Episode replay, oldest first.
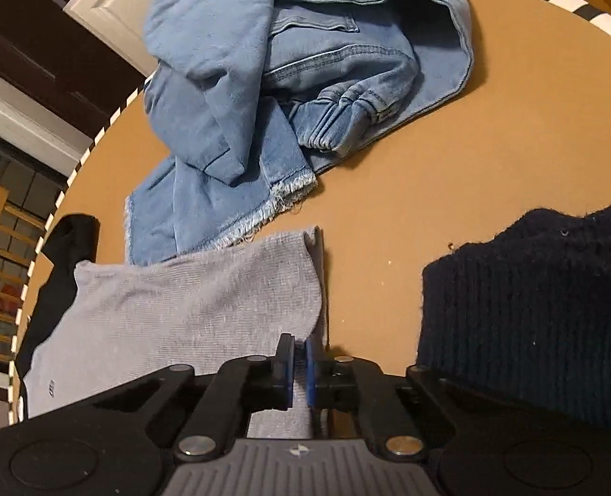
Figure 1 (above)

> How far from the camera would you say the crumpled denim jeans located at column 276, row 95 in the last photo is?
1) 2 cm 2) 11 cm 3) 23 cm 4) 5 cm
3
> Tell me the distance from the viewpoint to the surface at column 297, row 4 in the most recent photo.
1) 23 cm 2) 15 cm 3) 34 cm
1
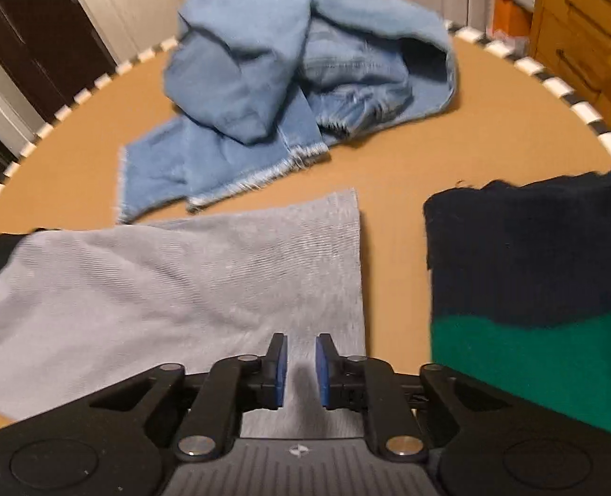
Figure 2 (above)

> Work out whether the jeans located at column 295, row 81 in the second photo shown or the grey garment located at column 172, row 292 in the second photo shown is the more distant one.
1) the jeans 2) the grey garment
1
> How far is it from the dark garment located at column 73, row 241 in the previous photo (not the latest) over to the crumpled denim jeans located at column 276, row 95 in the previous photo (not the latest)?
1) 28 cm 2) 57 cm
1
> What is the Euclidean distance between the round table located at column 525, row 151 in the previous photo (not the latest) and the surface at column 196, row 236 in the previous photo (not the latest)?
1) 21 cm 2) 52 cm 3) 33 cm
1
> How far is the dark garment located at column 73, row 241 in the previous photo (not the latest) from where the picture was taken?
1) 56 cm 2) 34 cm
2
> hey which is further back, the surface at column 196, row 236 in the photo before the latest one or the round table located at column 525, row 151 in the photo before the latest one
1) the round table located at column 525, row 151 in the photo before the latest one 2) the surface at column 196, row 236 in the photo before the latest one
2
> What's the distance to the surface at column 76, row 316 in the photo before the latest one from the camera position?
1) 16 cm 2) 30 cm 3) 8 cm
2
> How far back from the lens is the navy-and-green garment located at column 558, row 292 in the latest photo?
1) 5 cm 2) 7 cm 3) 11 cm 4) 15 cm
4
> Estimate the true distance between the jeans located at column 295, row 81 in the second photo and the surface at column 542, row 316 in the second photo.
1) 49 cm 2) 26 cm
2
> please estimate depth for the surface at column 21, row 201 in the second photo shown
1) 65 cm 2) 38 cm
2
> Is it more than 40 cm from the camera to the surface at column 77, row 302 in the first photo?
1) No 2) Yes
1
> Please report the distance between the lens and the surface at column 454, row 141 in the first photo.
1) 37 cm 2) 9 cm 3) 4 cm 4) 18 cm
4
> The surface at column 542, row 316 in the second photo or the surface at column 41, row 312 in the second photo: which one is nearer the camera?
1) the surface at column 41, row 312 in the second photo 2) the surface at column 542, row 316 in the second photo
2
